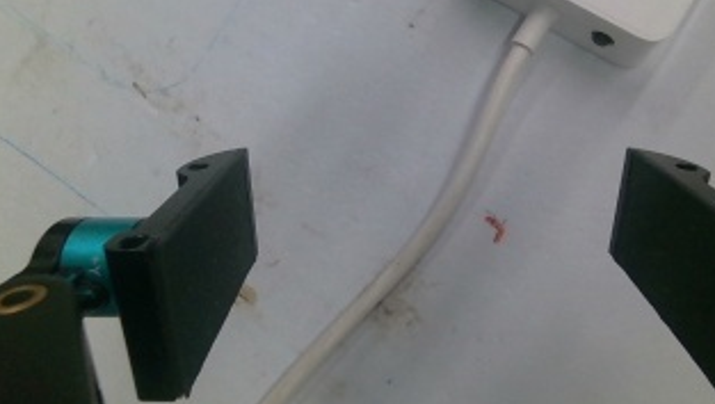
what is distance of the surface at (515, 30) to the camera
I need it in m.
Roughly 0.200 m from the viewpoint.
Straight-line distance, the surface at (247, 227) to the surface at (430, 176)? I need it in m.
Straight line: 0.106 m.
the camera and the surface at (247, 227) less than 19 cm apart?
yep
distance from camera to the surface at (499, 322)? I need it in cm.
The surface at (499, 322) sits about 19.7 cm away.
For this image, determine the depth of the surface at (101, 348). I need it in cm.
23.4 cm, roughly.
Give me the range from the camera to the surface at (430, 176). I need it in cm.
Somewhere near 20.5 cm.
